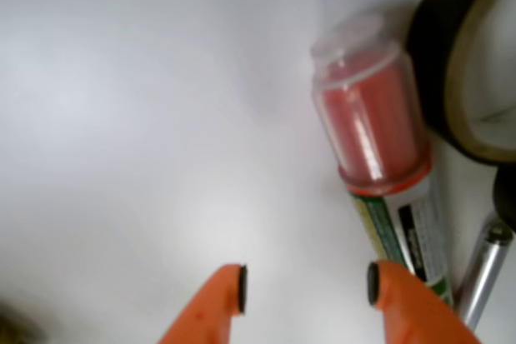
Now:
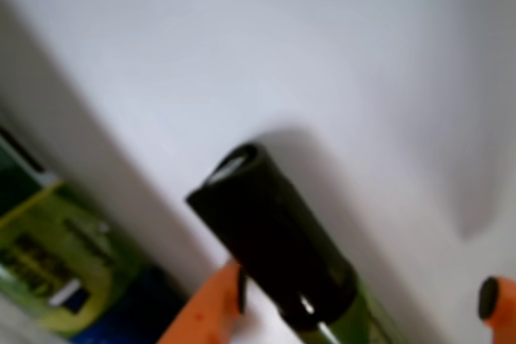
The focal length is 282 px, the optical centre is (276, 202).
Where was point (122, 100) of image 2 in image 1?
out of view
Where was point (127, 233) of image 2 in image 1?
out of view
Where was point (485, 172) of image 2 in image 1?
out of view
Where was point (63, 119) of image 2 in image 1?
out of view
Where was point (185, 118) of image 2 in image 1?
out of view
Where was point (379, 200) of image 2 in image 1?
out of view
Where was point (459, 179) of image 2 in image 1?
out of view
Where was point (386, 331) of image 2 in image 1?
on the gripper
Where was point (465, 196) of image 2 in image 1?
out of view
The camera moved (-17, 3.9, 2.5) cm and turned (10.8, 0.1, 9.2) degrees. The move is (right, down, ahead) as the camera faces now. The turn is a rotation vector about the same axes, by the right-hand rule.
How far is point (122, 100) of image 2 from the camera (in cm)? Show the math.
Same point in image 1: out of view, so can't triangulate
Depth ≈ 5.3 cm
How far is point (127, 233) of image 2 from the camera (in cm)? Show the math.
Same point in image 1: out of view, so can't triangulate
Depth ≈ 6.3 cm
